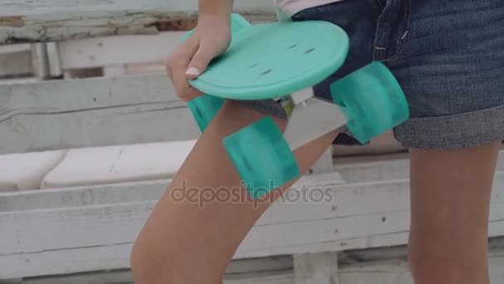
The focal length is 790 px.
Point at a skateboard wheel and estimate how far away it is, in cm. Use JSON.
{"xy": [261, 157], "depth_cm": 67.1}
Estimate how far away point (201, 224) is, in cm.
72.3
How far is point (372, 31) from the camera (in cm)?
75.1
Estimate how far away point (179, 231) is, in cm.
71.9
